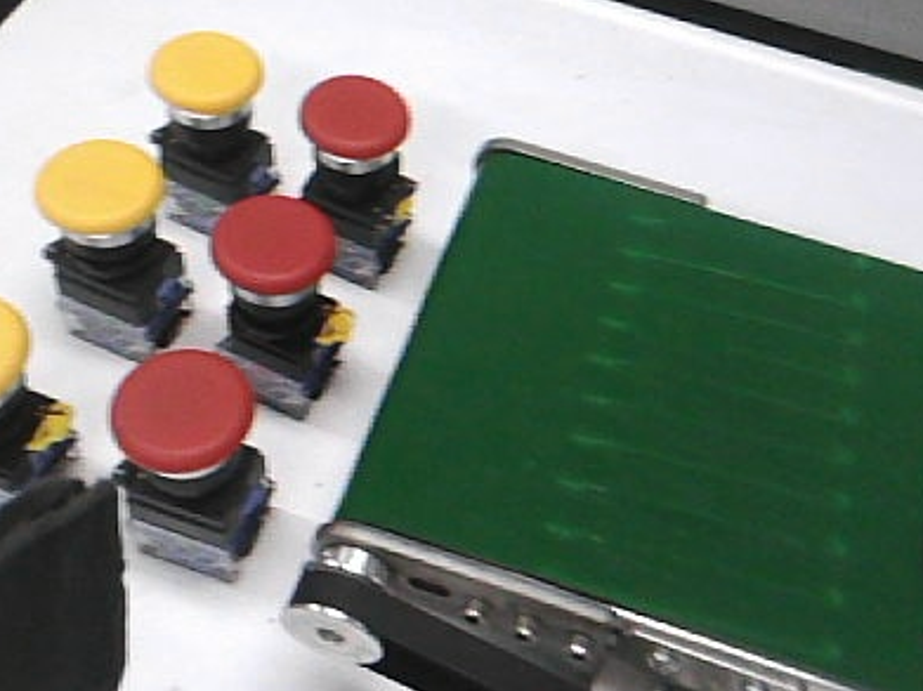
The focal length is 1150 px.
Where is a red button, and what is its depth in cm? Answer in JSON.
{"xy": [182, 409], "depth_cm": 31.1}
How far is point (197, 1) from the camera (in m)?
0.528
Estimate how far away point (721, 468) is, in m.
0.330
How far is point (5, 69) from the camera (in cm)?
48.7
